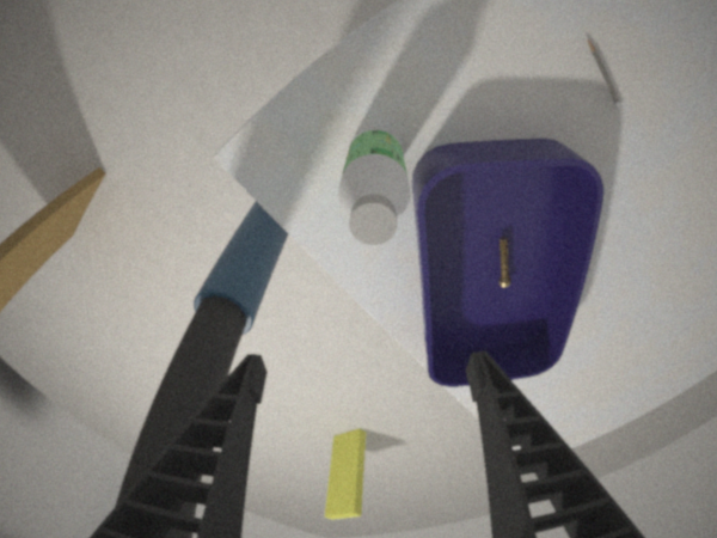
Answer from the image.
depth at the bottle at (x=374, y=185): 9.0 in
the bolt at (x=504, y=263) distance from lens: 15.4 in
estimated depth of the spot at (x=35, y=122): 39.7 in
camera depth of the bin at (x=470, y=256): 15.9 in
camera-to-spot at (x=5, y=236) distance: 54.4 in
